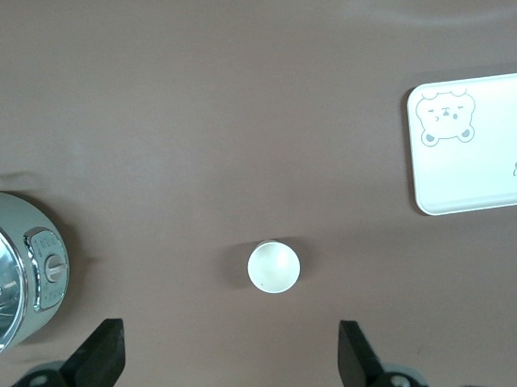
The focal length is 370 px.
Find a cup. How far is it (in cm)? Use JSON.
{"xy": [274, 267], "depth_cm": 58.6}
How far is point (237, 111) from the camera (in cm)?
60.7
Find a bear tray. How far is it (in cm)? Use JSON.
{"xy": [486, 161], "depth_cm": 62.1}
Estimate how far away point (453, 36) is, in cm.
60.8
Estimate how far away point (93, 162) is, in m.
0.607
